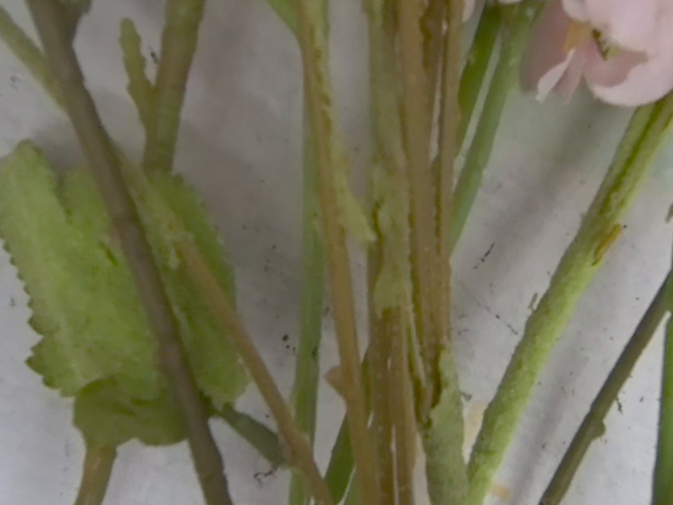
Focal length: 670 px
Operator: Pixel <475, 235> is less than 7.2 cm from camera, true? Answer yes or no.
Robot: no
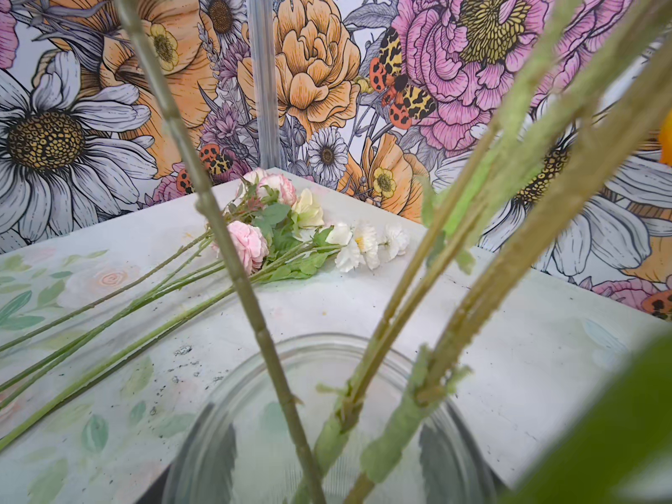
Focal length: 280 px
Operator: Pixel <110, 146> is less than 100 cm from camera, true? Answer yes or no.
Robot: yes
